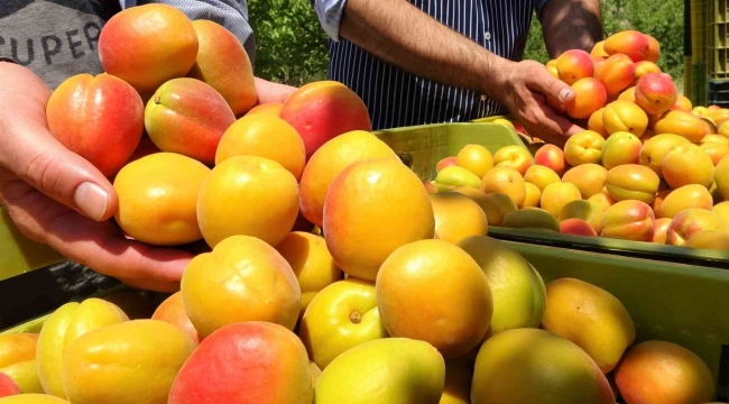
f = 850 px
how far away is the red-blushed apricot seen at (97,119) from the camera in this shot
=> 16.4 in
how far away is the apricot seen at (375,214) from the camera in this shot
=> 14.2 in
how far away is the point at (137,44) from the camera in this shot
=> 17.4 in
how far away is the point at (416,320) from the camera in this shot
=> 13.1 in
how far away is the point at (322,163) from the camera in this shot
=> 16.0 in
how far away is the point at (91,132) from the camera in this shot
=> 16.4 in
